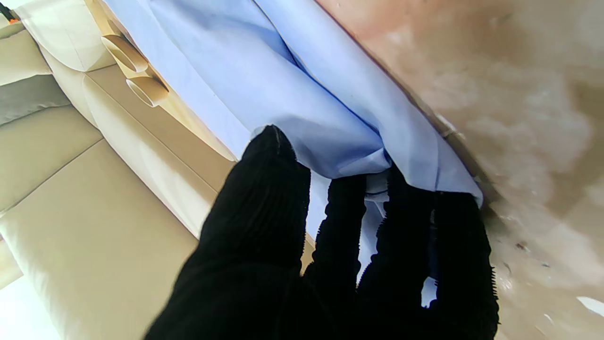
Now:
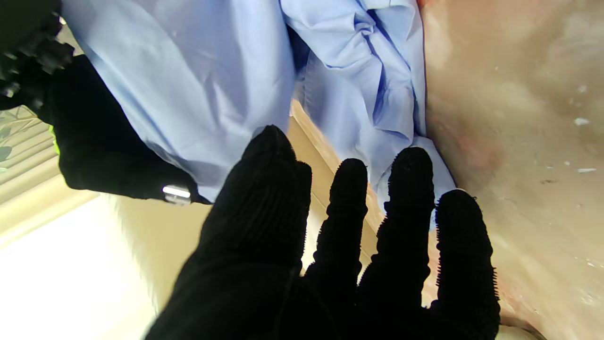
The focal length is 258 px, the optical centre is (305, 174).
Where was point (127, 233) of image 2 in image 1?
[58, 310]
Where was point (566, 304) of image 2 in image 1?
hidden
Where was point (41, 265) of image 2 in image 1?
out of view
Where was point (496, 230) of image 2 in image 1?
hidden
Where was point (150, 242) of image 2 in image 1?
[87, 316]
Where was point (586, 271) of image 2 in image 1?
hidden
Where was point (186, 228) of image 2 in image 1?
[128, 292]
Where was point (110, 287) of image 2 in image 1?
out of view
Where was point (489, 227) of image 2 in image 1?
hidden
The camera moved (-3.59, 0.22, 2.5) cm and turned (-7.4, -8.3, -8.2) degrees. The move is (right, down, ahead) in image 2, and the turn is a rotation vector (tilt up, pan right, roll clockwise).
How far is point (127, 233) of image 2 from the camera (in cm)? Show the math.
Same point in image 1: (58, 310)
Lens distortion: small
Without the rotation = (58, 310) rotated by (7.4, 8.3, 8.2) degrees = (119, 230)
Parallax in x = 119 - 127 = -8 px, too small to triangulate
Depth by eye ≈ 42.9 cm
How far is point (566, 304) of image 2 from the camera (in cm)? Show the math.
Same point in image 1: hidden, so can't triangulate
Depth by eye ≈ 14.5 cm
